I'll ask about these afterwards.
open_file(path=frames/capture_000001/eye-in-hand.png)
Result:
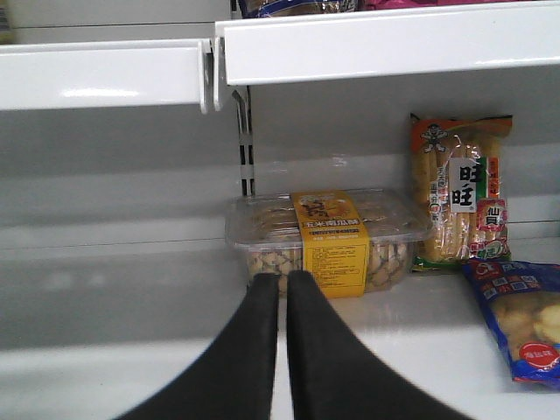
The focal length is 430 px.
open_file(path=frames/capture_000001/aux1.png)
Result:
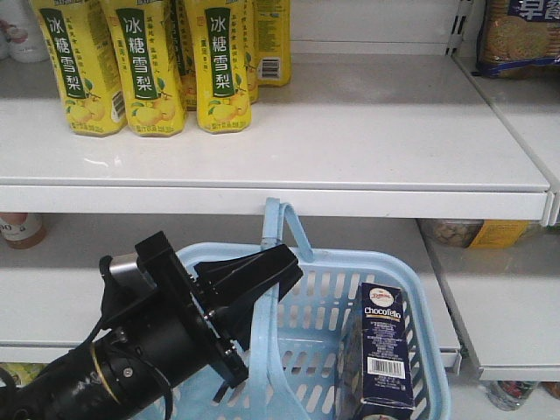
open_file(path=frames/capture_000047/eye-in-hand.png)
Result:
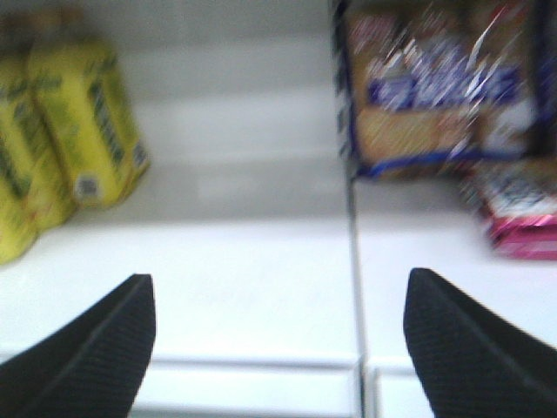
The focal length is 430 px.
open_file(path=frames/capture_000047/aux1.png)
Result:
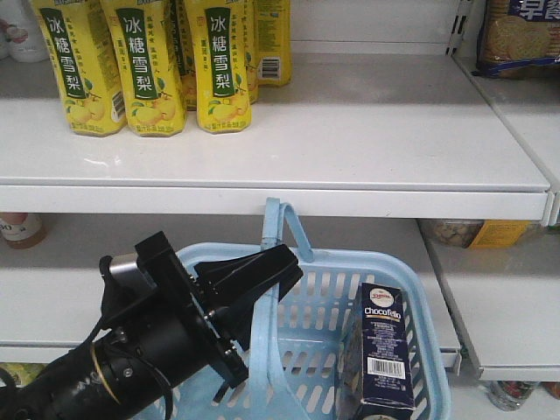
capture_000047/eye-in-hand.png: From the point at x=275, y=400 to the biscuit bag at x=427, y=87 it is 12.2 inches.
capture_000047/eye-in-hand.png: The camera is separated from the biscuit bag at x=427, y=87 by 16.3 inches.
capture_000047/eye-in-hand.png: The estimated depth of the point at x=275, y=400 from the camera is 10.5 inches.
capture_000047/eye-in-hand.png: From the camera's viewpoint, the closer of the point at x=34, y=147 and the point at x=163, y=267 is the point at x=163, y=267.
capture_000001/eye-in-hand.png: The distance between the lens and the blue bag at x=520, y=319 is 16.5 inches.
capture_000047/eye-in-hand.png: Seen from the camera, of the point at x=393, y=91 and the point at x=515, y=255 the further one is the point at x=393, y=91.
